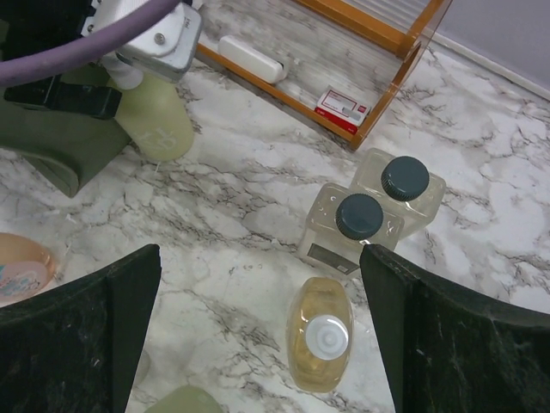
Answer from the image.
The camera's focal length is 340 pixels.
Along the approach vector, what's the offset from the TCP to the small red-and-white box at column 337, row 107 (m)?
Roughly 0.324 meters
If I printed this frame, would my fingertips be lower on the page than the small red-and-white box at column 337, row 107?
Yes
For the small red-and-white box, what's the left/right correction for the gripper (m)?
0.096 meters to the right
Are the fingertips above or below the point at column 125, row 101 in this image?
Below
